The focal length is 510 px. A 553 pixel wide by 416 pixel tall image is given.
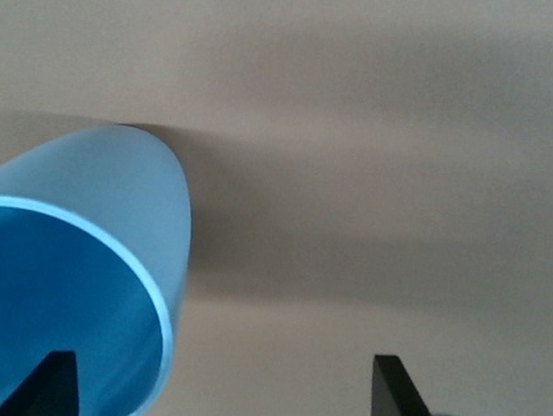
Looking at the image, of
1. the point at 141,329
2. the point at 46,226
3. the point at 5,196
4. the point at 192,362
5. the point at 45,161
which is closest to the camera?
the point at 5,196

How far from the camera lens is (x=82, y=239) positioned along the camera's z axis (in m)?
0.216

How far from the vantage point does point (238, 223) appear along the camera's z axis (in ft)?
0.742

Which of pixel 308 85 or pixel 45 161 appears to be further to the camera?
pixel 308 85

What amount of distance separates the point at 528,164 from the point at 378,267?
0.255 feet

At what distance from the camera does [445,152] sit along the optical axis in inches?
8.41

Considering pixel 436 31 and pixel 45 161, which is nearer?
pixel 45 161

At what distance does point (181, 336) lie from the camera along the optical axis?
0.251m

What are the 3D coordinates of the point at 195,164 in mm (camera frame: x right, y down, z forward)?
(-34, -19, 214)

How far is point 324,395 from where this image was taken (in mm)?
268

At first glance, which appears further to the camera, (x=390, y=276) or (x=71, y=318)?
(x=390, y=276)

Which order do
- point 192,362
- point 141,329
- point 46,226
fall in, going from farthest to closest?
point 192,362, point 46,226, point 141,329

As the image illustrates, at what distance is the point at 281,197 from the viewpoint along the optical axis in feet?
0.726

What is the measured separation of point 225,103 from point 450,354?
165 mm

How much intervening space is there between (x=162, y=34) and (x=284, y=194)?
82 millimetres

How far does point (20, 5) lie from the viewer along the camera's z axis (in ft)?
0.610

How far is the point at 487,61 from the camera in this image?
198 millimetres

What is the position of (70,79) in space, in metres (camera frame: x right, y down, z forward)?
(-0.082, -0.051, 0.198)

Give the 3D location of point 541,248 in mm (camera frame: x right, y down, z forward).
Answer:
(120, 18, 234)

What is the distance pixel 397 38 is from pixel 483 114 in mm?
48

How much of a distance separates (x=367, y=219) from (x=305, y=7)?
94mm

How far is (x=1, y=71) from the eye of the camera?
0.196 metres

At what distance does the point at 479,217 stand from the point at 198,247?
12.5 cm
